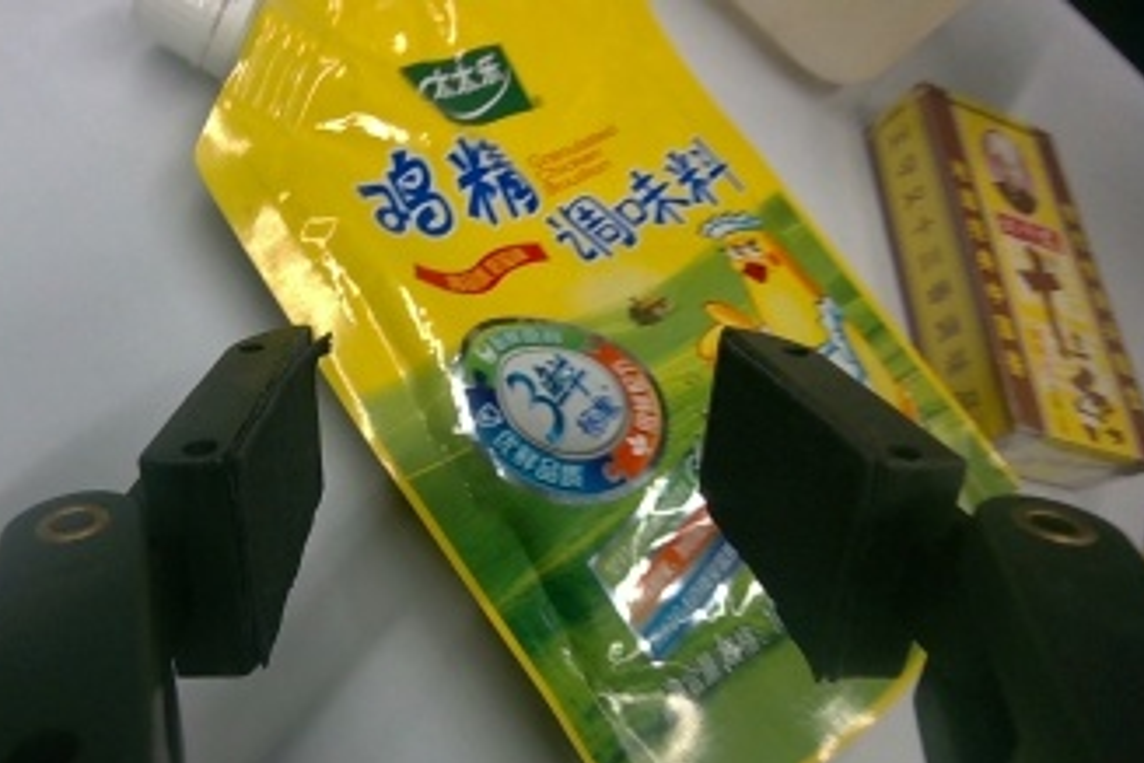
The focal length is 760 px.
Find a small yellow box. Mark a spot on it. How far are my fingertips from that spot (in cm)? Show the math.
Where the fingertips would meet: pixel (498, 387), depth ≈ 10.8 cm
Small yellow box: pixel (1012, 323), depth ≈ 20.6 cm
Ahead = object depth − fingertip depth = 20.6 − 10.8 = 9.8 cm
Right of the fingertips ≈ 14.5 cm
Down from the fingertips ≈ -2.2 cm
Distance = √(ahead² + right² + down²) = √(9.8² + 14.5² + (-2.2)²) = 17.6 cm
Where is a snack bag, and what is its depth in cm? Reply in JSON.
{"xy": [509, 211], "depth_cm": 17.1}
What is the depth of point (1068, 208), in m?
0.242
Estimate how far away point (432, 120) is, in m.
0.172
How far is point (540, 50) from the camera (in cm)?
19.6
